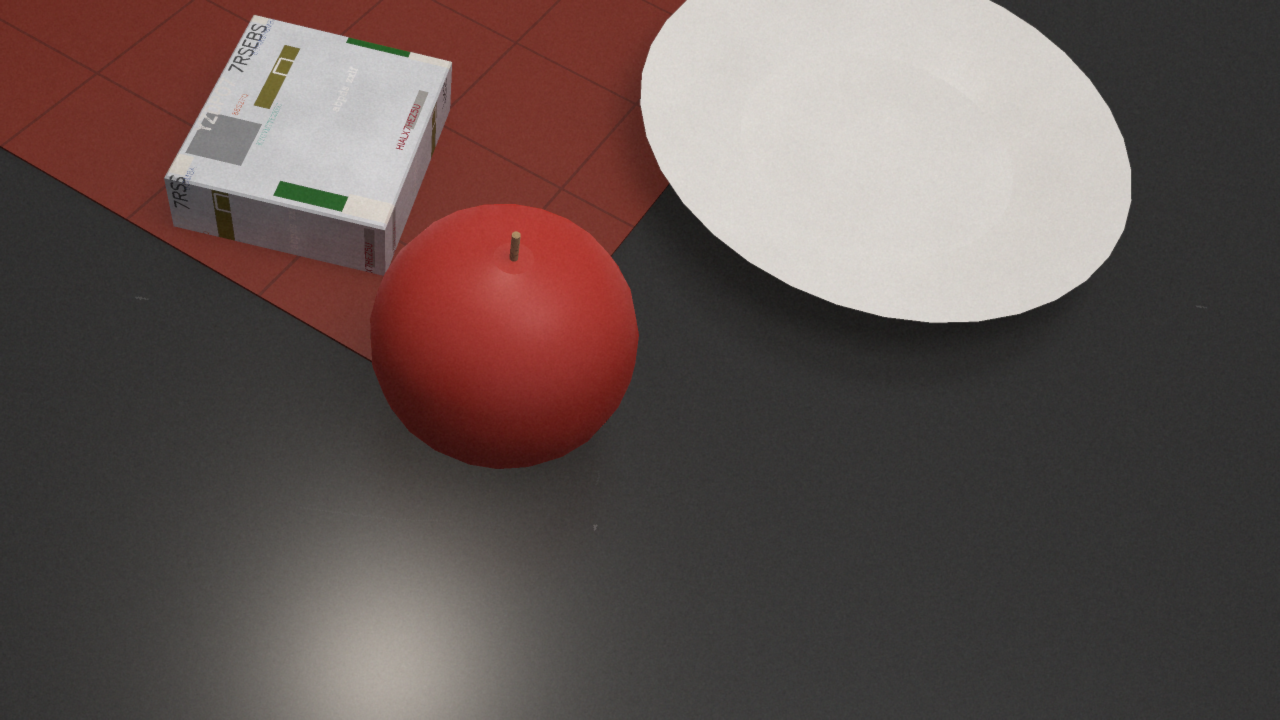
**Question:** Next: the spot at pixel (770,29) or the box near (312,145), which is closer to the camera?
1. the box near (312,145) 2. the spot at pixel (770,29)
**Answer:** 1.

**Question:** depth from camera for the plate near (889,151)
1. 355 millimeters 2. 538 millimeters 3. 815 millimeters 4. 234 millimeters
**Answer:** 2.

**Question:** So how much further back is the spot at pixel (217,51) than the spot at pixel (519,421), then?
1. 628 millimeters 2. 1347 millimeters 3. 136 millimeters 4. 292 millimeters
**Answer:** 3.

